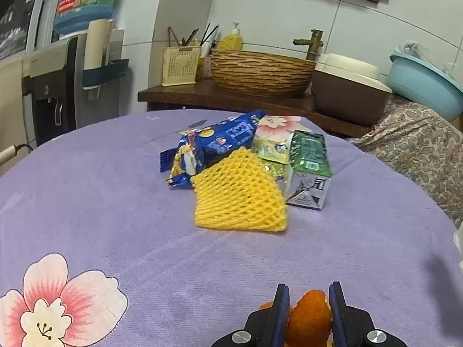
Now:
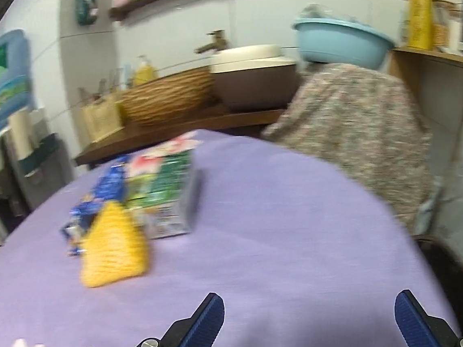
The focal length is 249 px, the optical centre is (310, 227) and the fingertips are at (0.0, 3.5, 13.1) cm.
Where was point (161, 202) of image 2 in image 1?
[315, 172]
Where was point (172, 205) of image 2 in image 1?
[324, 179]
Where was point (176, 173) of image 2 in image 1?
[321, 151]
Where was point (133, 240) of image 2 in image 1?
[279, 196]
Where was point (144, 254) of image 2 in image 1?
[284, 214]
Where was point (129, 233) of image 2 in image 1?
[273, 188]
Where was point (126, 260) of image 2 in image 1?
[266, 213]
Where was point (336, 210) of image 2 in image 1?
[441, 234]
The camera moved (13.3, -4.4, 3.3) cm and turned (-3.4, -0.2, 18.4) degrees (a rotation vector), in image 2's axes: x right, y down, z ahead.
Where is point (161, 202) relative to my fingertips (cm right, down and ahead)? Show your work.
Match in image 1: (315, 172)
Lens distortion: too large to triangulate
Estimated depth ~ 20.7 cm
Right of the camera ~ -14.2 cm
Down from the camera ~ -2.4 cm
From the fingertips = (right, down, depth) - fingertips = (-14.2, -2.4, 20.7) - (0.0, 3.5, 13.1) = (-14.2, -5.9, 7.6) cm
Between the fingers? no
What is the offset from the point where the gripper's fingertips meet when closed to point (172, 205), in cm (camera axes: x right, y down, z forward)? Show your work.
Match in image 1: (324, 179)
Lens distortion: too large to triangulate
Estimated depth ~ 21.4 cm
Right of the camera ~ -13.3 cm
Down from the camera ~ -2.1 cm
From the fingertips = (right, down, depth) - fingertips = (-13.3, -2.1, 21.4) - (0.0, 3.5, 13.1) = (-13.3, -5.6, 8.3) cm
Between the fingers? no
